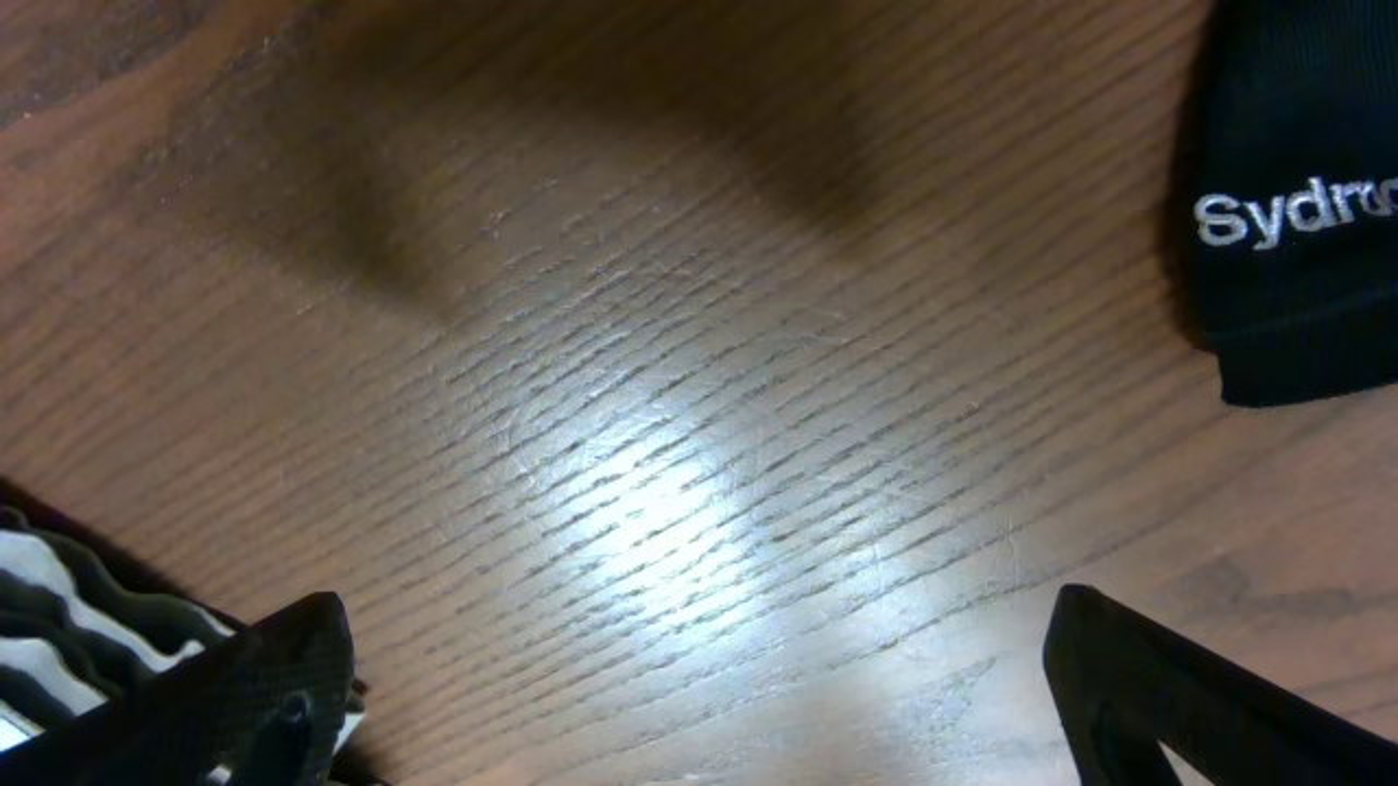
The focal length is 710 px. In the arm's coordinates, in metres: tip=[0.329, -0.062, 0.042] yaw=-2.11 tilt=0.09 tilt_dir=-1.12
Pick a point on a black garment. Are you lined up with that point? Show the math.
Black garment: at (1294, 195)
Spot straight below the gripper: (680, 471)
Offset right in the image ≈ 0.104 m
Offset up in the image ≈ 0.055 m
Image right, in the arm's axes = (cos(yaw), sin(yaw)) = (cos(-2.11), sin(-2.11)) = (-0.513, -0.858)
Image up, in the arm's axes = (-sin(yaw), cos(yaw)) = (0.858, -0.513)
Move = offset right · image right + offset up · image up = 0.104 · (-0.513, -0.858) + 0.055 · (0.858, -0.513) = (-0.006, -0.117) m
New position = tip + move = (0.329, -0.062) + (-0.006, -0.117) = (0.323, -0.179) m
Length of the move = √((-0.006)² + (-0.117)²) = 0.117 m
Lined up (within 0.02 m)? 0.117 ≥ 0.02, so no
